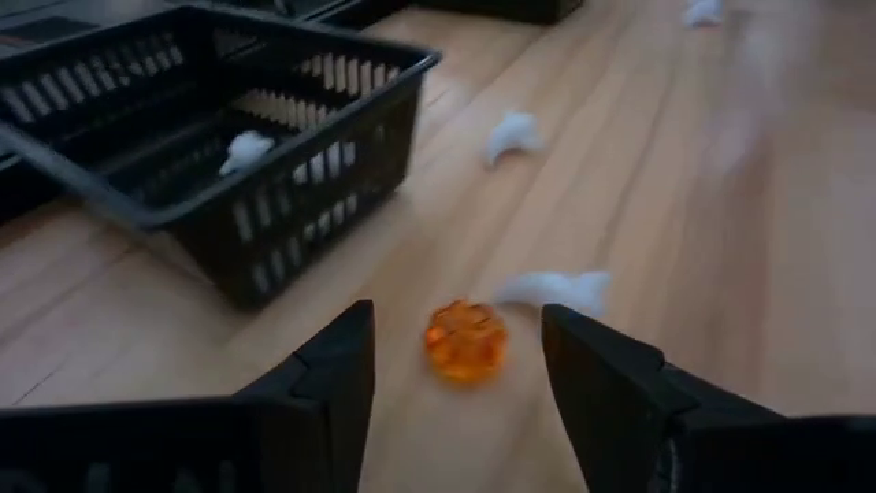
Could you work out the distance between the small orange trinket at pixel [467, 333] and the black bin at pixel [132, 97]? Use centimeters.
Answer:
20.0 centimetres
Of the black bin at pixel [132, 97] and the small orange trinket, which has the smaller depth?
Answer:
the small orange trinket
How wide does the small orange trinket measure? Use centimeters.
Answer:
2.3 centimetres
